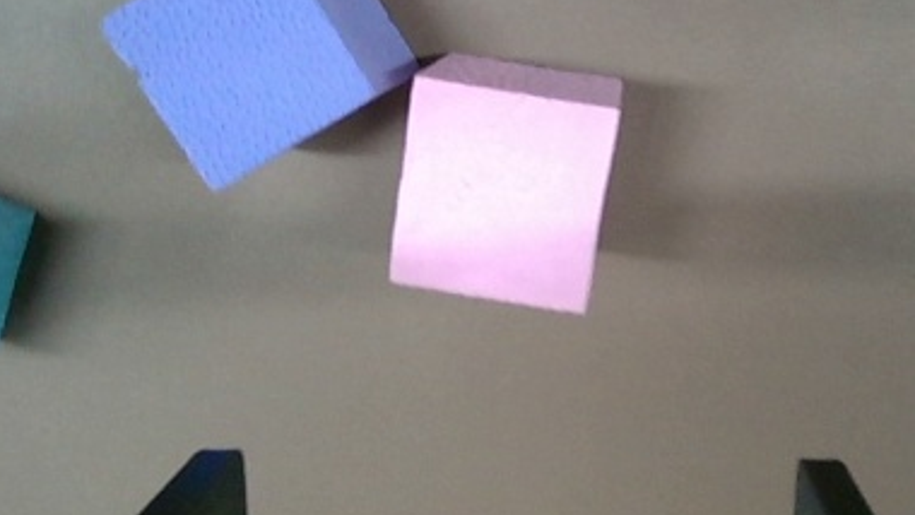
If the purple block at pixel (261, 51) were slid sideways to the farther side edge of the photo, which edge would it reach, right or left? Answer: right
If objects were handed over in order from the top of the image to the bottom, which of the purple block at pixel (261, 51) or the loose pink block at pixel (502, 184) would be handed over last? Answer: the loose pink block
Moving sideways at a steady speed, the purple block at pixel (261, 51) would exit the picture quickest by heading which way, left or right? Answer: left
